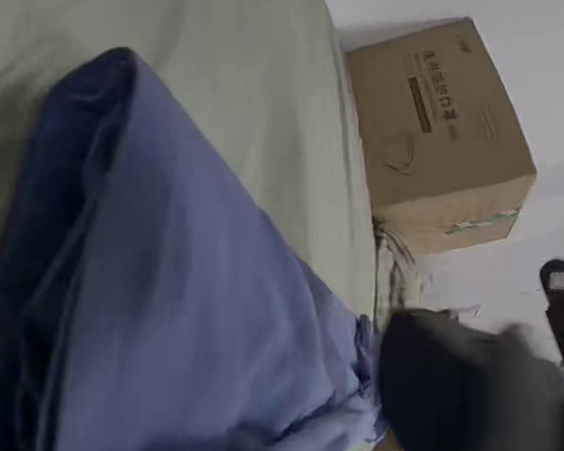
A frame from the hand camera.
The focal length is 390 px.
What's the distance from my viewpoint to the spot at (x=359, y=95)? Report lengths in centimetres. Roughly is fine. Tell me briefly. The camera is 123 cm from the spot at (x=359, y=95).
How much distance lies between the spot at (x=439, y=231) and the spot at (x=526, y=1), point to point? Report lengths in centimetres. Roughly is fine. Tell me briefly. ~85 cm
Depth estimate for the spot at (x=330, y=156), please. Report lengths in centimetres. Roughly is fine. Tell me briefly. It's about 55 cm away.
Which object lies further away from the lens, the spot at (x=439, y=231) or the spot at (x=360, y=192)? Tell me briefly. Probably the spot at (x=439, y=231).
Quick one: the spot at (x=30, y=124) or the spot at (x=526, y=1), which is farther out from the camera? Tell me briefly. The spot at (x=526, y=1), by depth.
